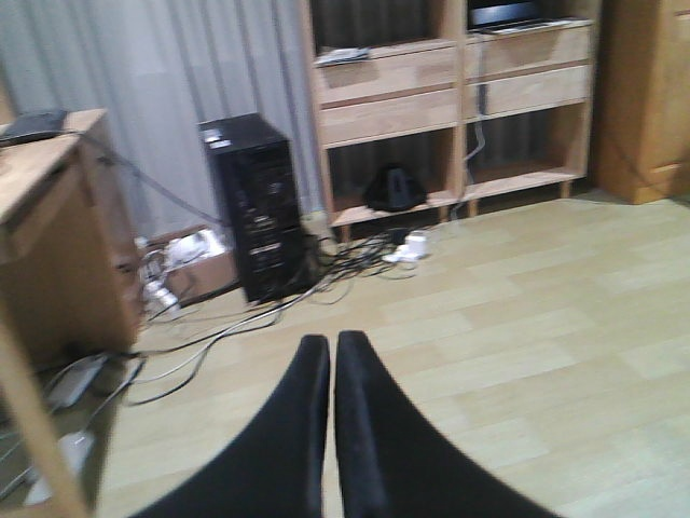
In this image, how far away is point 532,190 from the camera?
261.1 cm

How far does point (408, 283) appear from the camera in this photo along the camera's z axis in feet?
6.448

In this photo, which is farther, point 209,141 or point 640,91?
point 640,91

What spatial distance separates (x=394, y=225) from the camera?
7.925ft

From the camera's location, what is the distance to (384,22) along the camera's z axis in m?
2.314

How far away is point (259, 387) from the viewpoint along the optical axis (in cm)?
154.1

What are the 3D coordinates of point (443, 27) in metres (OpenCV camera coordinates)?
(0.437, -0.840, 2.147)

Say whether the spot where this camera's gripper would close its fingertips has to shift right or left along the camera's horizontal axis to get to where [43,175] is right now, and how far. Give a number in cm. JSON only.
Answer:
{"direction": "left", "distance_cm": 64.3}

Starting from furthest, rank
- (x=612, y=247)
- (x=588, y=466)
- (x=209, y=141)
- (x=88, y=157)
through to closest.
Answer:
1. (x=612, y=247)
2. (x=209, y=141)
3. (x=88, y=157)
4. (x=588, y=466)

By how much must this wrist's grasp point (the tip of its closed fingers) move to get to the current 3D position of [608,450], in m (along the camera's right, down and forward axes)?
(0.614, 0.448, 1.088)

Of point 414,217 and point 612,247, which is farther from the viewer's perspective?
point 414,217

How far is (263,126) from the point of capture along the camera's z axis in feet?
6.336

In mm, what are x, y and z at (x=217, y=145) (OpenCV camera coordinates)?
(-390, -307, 1778)

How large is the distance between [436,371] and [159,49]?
5.404 feet

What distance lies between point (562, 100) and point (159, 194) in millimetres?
1774

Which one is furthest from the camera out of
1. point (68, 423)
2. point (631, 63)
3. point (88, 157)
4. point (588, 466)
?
point (631, 63)

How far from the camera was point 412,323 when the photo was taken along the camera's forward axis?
5.708ft

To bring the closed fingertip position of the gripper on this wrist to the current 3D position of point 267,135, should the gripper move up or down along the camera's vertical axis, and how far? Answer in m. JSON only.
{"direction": "up", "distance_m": 0.376}

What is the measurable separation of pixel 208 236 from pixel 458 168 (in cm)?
108.4

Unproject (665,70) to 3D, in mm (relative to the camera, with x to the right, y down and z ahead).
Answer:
(1291, -651, 2099)

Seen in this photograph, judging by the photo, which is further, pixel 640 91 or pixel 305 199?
pixel 305 199

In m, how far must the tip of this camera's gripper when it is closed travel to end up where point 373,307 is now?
1.746

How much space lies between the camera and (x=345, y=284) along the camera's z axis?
2013 millimetres

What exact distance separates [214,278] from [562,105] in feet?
5.251

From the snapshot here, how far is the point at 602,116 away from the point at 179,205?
6.354 ft

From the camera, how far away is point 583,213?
2.314 metres

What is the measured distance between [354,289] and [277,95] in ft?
3.123
